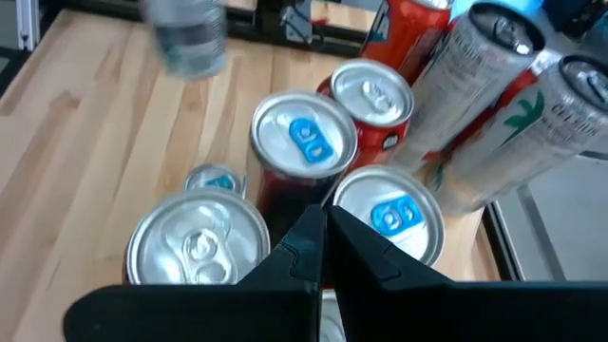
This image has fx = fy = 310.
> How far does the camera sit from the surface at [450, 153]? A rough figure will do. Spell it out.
Twenty-nine centimetres.
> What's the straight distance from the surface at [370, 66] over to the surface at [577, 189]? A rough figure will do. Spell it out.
Two hundred twenty-one centimetres.
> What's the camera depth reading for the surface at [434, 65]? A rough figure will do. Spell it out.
Twenty-three centimetres.
